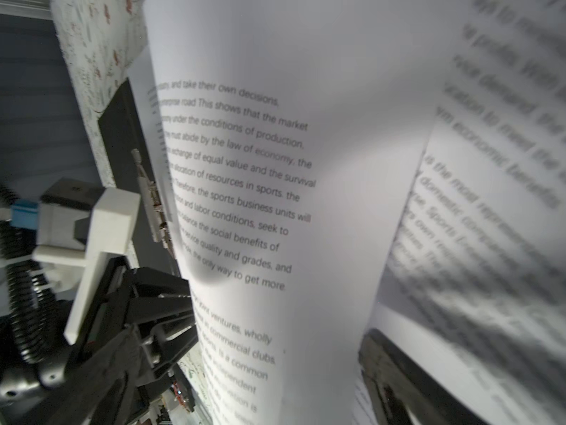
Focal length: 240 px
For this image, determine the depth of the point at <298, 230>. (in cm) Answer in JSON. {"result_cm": 10.5}
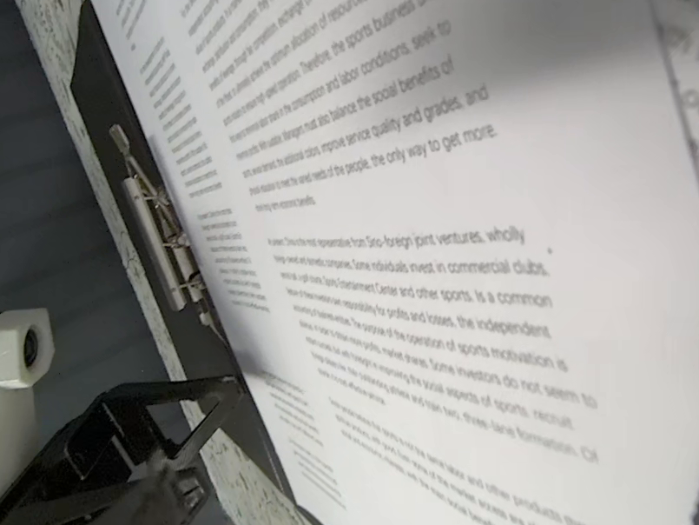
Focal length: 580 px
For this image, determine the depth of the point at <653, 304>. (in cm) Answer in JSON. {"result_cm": 8.7}
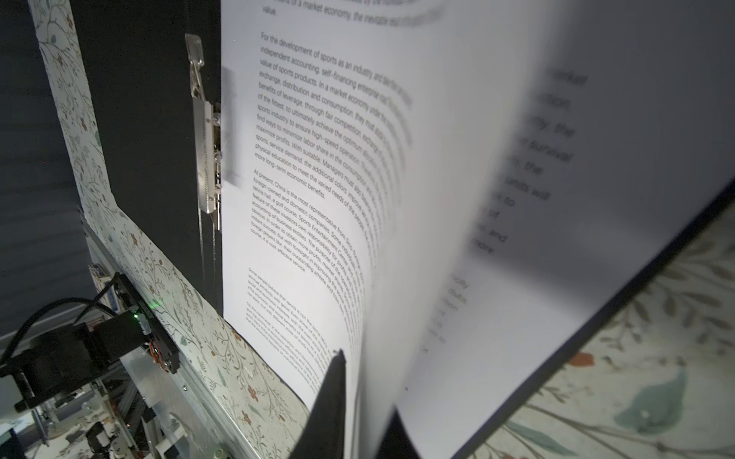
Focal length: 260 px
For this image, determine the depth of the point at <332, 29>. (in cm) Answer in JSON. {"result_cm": 11.4}
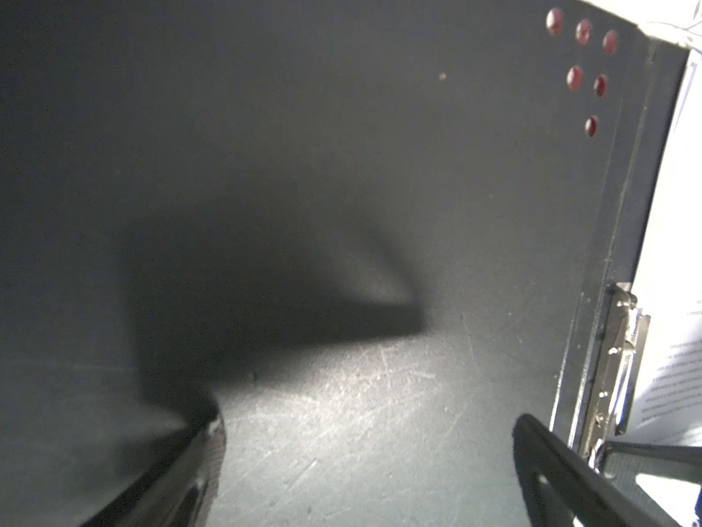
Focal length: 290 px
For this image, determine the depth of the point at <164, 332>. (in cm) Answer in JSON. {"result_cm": 8.0}
